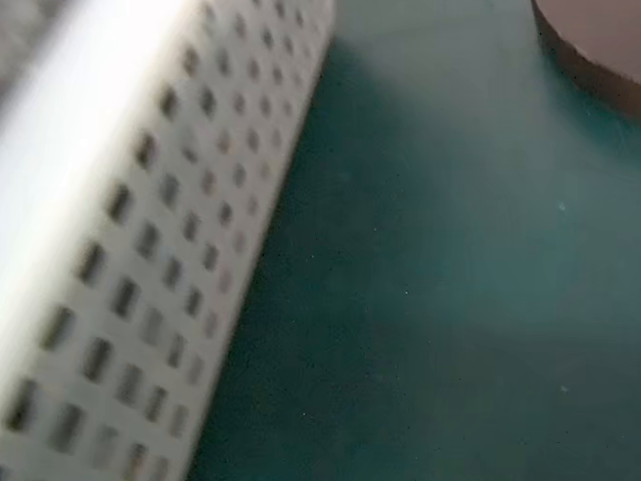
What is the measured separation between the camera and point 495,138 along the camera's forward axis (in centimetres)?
20.1

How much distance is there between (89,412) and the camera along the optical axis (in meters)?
0.13

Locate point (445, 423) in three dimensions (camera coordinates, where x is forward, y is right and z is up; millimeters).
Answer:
(166, 32, -44)

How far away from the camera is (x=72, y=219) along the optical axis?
8.6cm

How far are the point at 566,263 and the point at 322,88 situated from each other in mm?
108

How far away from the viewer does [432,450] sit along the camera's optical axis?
0.537ft

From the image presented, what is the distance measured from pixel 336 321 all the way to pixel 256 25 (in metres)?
0.08

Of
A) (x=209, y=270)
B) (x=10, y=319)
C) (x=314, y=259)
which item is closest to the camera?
(x=10, y=319)

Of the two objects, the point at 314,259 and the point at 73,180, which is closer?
the point at 73,180

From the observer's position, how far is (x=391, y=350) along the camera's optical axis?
180 millimetres

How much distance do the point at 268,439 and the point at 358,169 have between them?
79 millimetres

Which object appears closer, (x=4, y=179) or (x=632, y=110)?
(x=4, y=179)

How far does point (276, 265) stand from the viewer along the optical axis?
20.6 centimetres

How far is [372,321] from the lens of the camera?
18.6cm

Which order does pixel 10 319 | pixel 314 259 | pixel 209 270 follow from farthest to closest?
pixel 314 259
pixel 209 270
pixel 10 319

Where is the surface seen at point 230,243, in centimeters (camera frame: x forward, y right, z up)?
(18.1, -2.0, 0.0)

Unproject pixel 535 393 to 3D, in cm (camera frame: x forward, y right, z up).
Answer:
(16.0, 5.5, -3.7)

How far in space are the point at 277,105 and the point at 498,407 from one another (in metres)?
0.10

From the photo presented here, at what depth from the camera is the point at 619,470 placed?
0.14m

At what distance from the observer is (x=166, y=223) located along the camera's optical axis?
5.71 inches

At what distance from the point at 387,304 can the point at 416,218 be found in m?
0.03

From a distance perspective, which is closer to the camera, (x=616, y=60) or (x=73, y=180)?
(x=73, y=180)
